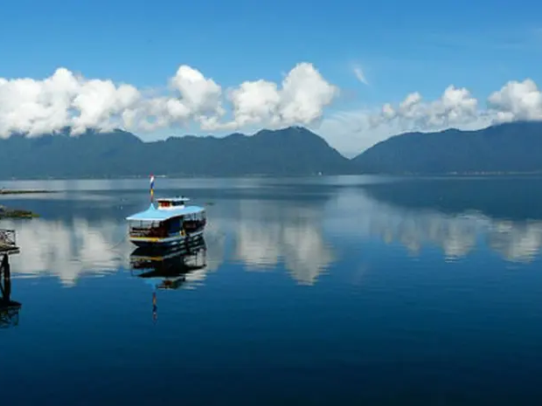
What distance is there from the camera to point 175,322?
4297 cm

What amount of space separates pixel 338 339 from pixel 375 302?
11.0 meters

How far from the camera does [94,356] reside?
35.6m

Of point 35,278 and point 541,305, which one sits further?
point 35,278

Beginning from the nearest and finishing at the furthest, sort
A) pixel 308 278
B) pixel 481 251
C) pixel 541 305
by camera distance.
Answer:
pixel 541 305 < pixel 308 278 < pixel 481 251

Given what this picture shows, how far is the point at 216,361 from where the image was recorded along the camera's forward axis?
34.7 m

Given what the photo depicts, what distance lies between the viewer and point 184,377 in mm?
32226

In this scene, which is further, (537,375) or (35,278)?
(35,278)

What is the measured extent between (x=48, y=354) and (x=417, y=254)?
166 feet

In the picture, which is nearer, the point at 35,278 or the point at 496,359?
the point at 496,359

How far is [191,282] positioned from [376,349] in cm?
2665

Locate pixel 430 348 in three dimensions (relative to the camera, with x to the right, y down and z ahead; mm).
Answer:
(10311, 9441, 36516)

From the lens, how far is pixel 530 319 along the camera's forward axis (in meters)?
43.4

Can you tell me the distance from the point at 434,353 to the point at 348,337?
601 centimetres

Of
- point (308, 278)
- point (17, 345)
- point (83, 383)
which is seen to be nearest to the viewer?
point (83, 383)

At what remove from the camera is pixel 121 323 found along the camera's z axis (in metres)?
43.1

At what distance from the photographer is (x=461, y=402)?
29.0 metres

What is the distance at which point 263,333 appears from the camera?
40153 mm

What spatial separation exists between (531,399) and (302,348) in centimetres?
1367

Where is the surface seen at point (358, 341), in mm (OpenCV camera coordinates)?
(5940, 9405, 38183)

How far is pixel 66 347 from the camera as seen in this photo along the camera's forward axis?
3765 centimetres

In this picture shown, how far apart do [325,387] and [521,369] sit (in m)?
12.0

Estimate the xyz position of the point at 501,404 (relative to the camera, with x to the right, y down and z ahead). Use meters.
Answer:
(11.74, 10.30, 28.82)
